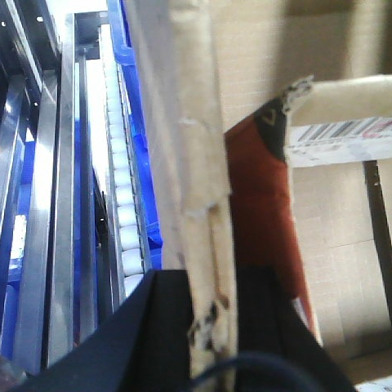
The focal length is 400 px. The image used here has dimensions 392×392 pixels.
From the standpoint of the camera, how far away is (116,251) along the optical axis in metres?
0.51

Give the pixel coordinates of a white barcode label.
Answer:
[376,135]

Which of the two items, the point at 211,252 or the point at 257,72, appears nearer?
the point at 211,252

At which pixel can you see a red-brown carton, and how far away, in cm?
(257, 188), 11.0 cm

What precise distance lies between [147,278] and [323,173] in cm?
21.4

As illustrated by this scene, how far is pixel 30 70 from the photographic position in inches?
27.25

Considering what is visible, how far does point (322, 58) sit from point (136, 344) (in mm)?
277

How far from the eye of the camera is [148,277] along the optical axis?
9.9cm

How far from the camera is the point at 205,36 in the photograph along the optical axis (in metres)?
0.08

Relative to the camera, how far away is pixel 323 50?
29.6cm

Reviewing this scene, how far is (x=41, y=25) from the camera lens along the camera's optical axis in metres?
0.71

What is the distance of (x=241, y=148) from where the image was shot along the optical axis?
0.11 m

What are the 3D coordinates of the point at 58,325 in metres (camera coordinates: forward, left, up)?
(0.425, 0.141, -0.132)

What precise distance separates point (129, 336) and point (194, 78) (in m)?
0.05

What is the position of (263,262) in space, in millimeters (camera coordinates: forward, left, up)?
(108, -18, -18)

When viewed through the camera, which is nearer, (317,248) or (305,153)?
(305,153)

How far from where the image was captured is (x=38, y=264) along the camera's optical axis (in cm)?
46.2

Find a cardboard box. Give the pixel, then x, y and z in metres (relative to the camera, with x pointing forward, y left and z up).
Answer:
[197, 163], at (0.079, 0.000, 0.006)

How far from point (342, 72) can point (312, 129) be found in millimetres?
181

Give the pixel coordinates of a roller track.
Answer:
[123, 205]

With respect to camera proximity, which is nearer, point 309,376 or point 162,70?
point 309,376
